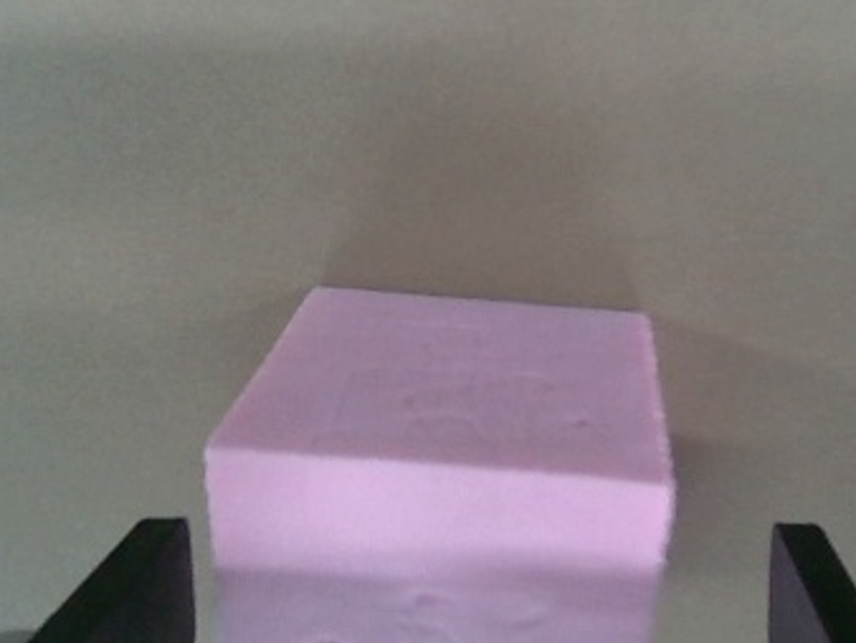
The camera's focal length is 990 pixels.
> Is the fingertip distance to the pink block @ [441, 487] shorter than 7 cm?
yes
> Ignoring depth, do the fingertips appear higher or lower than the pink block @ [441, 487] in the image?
lower
